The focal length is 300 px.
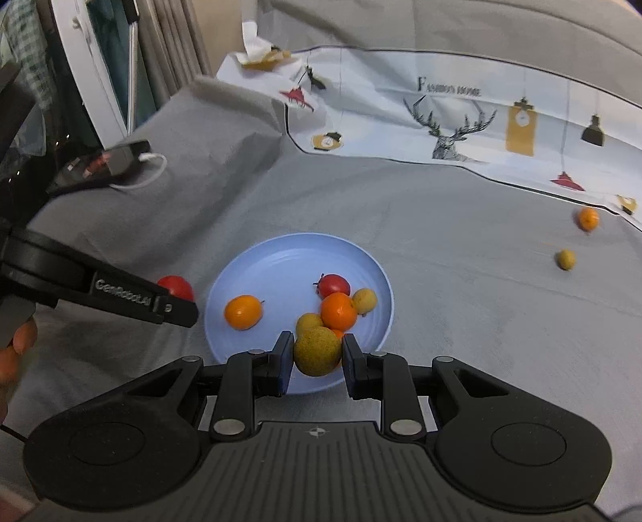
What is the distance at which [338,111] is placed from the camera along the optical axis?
1.823ft

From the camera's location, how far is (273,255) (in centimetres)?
35.4

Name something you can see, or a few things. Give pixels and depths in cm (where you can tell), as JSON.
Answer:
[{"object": "loose green fruit", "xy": [566, 259], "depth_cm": 28.9}, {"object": "printed deer cloth", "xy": [462, 117], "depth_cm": 47.3}, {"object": "yellow-green fruit", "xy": [317, 350], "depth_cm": 11.8}, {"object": "loose orange fruit", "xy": [588, 219]}]

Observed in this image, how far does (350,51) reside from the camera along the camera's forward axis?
46.8cm

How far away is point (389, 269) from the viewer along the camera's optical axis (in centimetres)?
33.8

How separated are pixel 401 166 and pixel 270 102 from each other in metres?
0.23

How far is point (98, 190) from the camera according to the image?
0.860ft

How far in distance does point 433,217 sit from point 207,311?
1.004 feet

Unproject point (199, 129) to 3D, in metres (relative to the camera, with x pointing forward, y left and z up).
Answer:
(0.356, 0.163, 0.191)

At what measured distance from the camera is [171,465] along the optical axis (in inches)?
1.64

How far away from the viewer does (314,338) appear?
0.12m

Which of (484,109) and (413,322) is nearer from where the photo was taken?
(413,322)

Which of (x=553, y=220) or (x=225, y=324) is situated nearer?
(x=225, y=324)

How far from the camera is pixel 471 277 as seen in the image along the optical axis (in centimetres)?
31.4

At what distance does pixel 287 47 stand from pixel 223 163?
1.145 feet

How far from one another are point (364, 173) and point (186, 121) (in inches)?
11.19

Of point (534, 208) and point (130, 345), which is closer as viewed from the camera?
point (130, 345)

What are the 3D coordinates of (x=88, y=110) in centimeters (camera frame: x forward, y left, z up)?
(68.0, 78.3, 53.9)
